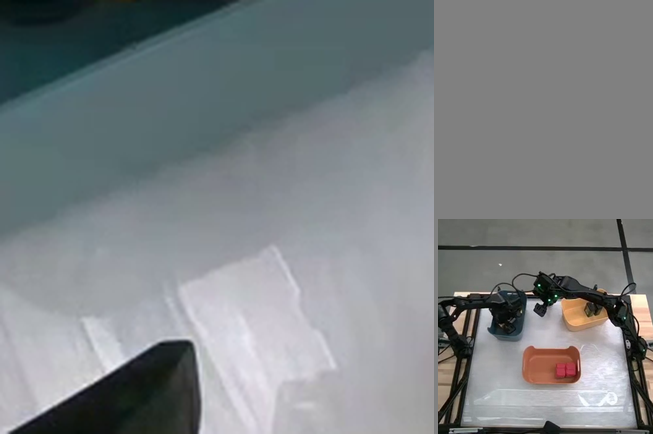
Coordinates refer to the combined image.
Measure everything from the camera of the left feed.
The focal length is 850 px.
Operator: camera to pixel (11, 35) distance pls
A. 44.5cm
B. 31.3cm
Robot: B. 31.3cm
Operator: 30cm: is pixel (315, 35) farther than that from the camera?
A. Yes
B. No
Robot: B. No
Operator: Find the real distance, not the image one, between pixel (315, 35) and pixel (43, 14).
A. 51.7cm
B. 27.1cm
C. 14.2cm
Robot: C. 14.2cm
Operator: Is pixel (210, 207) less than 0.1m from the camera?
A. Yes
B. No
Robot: B. No
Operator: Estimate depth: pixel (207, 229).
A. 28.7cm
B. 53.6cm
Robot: A. 28.7cm
